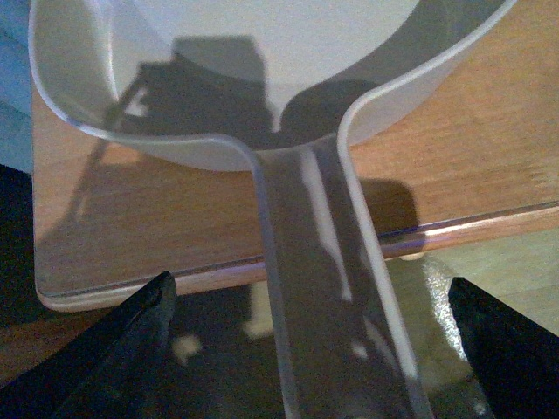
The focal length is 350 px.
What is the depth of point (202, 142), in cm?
11.0
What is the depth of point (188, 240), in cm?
17.5
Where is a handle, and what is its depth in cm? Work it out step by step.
Position in the image: (346, 360)
Endpoints: (270, 300), (387, 274)
Size in pixels = sqrt((387 - 270)^2 + (300 - 274)^2) = 120 px
Physical size ≈ 2.9 cm
Distance from the camera = focal length * physical size / size in pixels = 350 * 2.9 / 120 = 8.5 cm
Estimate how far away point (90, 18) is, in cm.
19.7
